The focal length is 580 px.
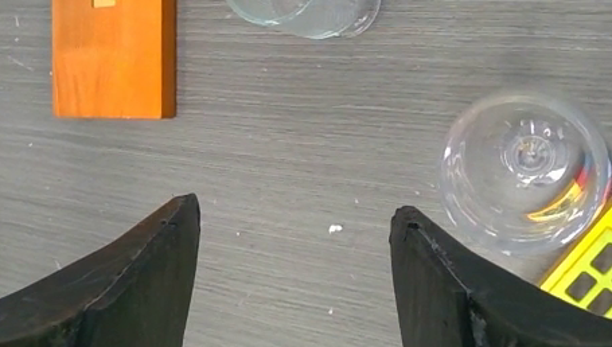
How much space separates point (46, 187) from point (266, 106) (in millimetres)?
248

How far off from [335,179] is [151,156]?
16.9 centimetres

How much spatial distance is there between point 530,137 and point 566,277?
0.163 m

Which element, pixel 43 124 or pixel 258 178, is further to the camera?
pixel 43 124

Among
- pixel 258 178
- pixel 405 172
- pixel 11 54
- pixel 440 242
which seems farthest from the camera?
pixel 11 54

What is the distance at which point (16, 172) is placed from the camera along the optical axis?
565 millimetres

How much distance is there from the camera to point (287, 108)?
17.32 inches

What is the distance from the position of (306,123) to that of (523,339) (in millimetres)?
377

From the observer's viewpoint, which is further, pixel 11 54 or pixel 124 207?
pixel 11 54

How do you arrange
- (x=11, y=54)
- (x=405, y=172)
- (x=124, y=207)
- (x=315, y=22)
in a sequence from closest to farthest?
1. (x=315, y=22)
2. (x=405, y=172)
3. (x=124, y=207)
4. (x=11, y=54)

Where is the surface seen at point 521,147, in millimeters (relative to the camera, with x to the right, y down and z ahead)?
(81, -10, 219)

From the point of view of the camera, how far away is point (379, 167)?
414 mm

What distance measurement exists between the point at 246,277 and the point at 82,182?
18.5cm

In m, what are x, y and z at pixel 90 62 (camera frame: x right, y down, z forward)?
(-0.184, -0.095, 0.490)

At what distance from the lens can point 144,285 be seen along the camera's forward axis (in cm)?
9.9

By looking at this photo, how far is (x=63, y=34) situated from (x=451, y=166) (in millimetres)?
401

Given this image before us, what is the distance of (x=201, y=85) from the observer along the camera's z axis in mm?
470

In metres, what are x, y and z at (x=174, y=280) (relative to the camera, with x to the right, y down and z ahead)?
(-0.027, 0.022, 0.122)

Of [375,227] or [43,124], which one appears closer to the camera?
[375,227]

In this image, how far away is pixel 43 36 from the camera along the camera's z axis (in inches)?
21.11

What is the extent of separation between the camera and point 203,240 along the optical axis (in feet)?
1.580

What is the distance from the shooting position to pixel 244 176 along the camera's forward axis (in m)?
0.461

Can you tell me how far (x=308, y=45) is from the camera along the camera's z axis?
0.429 m
